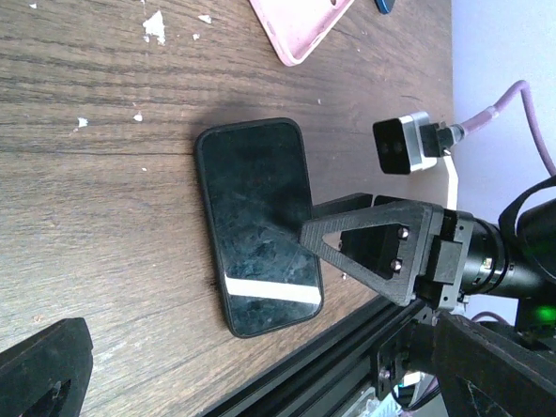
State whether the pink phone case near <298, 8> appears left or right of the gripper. right
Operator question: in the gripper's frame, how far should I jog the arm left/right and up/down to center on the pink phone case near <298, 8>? right 3.3 cm, up 9.2 cm
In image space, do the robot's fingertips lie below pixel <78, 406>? no
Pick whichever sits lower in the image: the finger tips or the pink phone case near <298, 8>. the finger tips
